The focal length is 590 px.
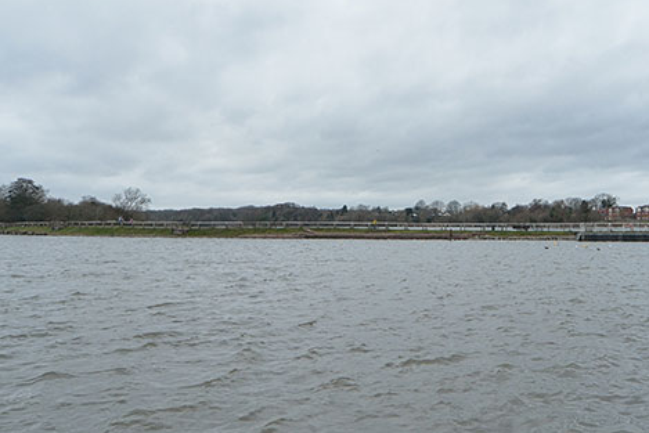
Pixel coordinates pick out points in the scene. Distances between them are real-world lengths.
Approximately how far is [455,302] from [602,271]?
59.5 feet

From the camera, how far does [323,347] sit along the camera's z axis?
13765mm

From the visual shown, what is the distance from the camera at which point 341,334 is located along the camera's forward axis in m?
15.4

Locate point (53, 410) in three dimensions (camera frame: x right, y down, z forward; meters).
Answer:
(-3.92, 2.90, 9.93)

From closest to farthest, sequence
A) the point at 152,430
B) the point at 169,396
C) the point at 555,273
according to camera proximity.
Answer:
1. the point at 152,430
2. the point at 169,396
3. the point at 555,273

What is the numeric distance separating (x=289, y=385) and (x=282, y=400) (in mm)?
873

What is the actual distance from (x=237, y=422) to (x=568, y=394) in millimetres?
5094

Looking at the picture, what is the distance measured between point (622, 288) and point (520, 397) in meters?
18.4

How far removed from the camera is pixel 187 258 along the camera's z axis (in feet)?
189

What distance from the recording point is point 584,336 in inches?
539

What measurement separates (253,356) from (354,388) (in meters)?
3.44

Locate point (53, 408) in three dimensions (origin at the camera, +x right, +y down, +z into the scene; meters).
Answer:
(-3.94, 2.90, 9.99)

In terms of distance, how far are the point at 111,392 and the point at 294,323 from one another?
724 centimetres

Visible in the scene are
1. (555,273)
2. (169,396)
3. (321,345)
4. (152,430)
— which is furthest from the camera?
(555,273)

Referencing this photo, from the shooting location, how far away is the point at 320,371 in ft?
38.1

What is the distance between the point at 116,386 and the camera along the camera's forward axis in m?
11.1

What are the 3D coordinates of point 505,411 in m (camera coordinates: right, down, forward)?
(2.76, 2.92, 8.60)

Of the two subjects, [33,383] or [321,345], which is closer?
[33,383]

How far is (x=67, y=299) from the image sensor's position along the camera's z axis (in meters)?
24.4

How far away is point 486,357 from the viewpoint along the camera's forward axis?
39.6 feet

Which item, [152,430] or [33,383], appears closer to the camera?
[152,430]

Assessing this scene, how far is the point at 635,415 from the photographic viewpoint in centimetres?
790
